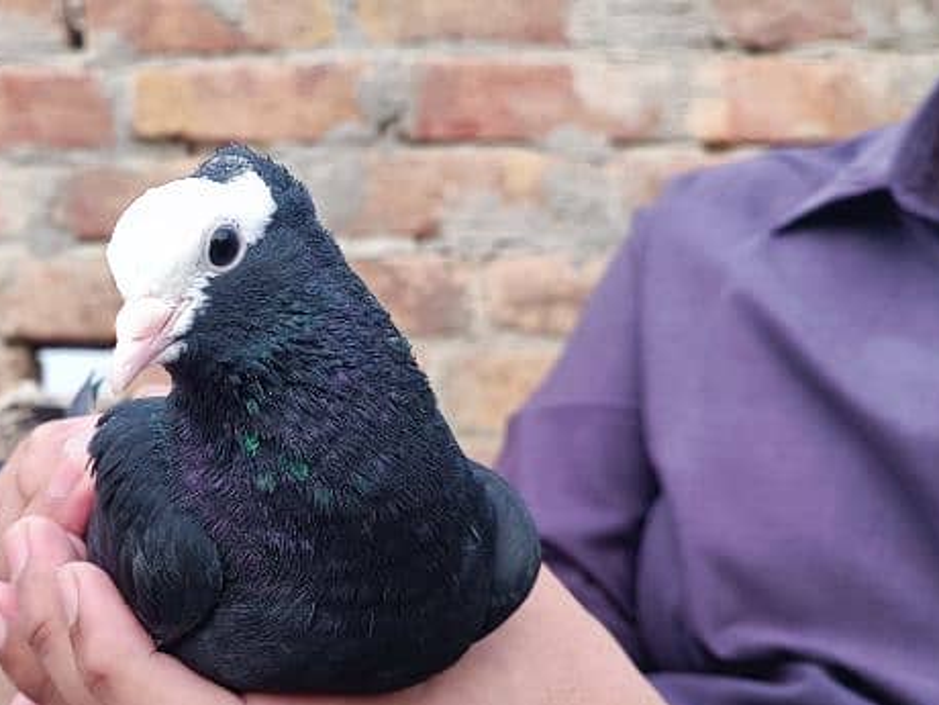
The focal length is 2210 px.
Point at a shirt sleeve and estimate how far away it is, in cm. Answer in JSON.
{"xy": [592, 452], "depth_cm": 147.7}
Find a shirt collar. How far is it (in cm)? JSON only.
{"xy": [913, 152], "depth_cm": 144.1}
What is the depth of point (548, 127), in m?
1.60
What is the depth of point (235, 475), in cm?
106.2
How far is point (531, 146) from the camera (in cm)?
160.3
